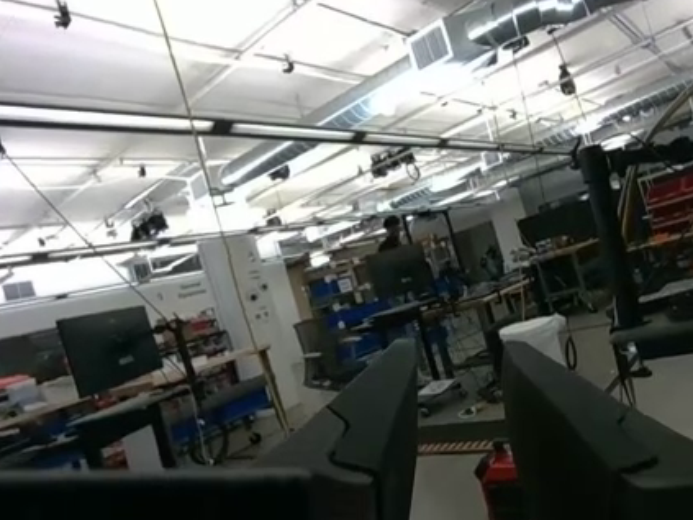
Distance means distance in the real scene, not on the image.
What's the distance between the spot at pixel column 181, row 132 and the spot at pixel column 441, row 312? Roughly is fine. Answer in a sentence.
The straight-line distance between the spot at pixel column 181, row 132 and the spot at pixel column 441, row 312 is 2.8 m.
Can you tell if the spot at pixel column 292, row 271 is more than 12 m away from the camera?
Nope
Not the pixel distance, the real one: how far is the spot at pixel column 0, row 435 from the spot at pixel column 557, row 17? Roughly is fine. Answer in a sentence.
Between the spot at pixel column 0, row 435 and the spot at pixel column 557, row 17, the distance is 4.1 m.
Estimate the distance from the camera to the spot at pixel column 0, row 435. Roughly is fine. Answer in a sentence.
The spot at pixel column 0, row 435 is at a depth of 2.8 m.
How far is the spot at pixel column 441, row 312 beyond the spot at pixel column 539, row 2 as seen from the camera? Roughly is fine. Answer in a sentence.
The spot at pixel column 441, row 312 sits deeper in the scene than the spot at pixel column 539, row 2, by 1.4 m.
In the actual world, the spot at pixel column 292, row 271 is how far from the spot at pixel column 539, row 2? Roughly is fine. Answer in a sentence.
The spot at pixel column 292, row 271 and the spot at pixel column 539, row 2 sit about 3.6 m from each other.
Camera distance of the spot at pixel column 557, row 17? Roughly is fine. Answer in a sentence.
The spot at pixel column 557, row 17 is at a depth of 3.5 m.
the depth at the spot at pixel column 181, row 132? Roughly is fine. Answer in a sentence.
The depth of the spot at pixel column 181, row 132 is 3.1 m.
